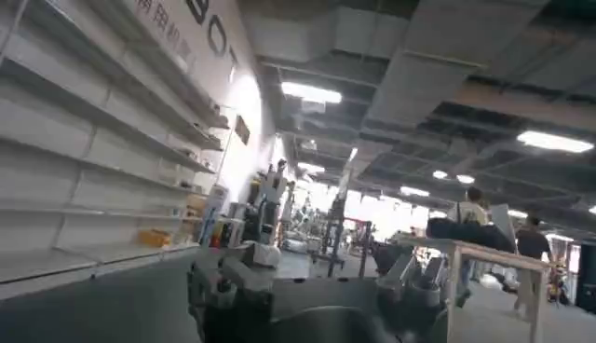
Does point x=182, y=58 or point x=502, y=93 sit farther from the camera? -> point x=502, y=93
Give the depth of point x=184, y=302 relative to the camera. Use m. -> 1.9
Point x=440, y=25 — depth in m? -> 3.3
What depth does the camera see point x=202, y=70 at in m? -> 3.5
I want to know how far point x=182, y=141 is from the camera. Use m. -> 3.3
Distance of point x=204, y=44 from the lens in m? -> 3.4
